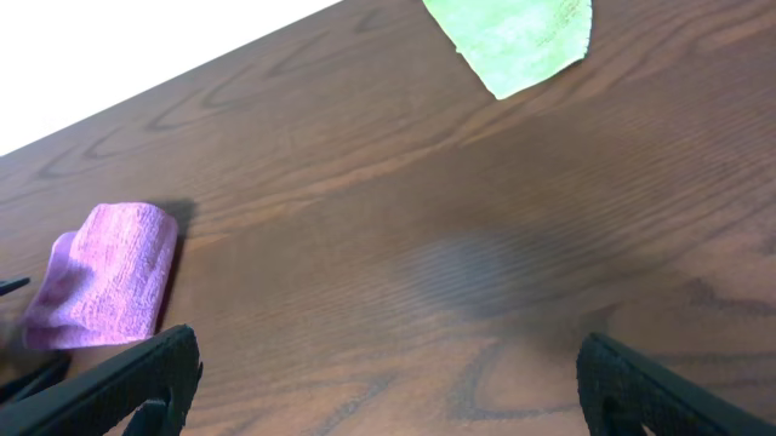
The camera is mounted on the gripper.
Measured left/right from the fingertips, the pink cloth at pixel (95,303) sits 27 centimetres to the left.
Lining the jaws up with the lime-green cloth at pixel (518,38) requires a translation of 14 centimetres to the right and 7 centimetres up.
